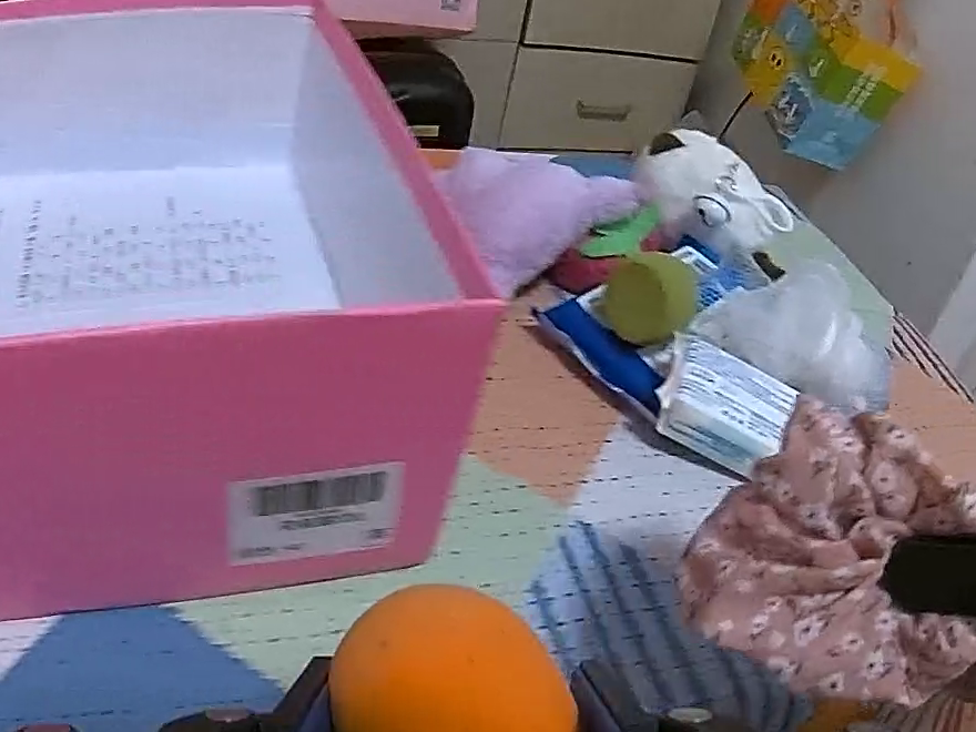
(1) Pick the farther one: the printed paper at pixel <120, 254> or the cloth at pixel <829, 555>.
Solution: printed paper
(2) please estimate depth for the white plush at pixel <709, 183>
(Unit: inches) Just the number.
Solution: 15.6
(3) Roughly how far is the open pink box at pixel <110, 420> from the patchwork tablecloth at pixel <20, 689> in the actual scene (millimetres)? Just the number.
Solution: 96
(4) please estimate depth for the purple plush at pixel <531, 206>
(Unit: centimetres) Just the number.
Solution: 36.5
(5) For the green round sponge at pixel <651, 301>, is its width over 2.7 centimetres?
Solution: yes
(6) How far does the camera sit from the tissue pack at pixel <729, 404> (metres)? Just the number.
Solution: 0.316
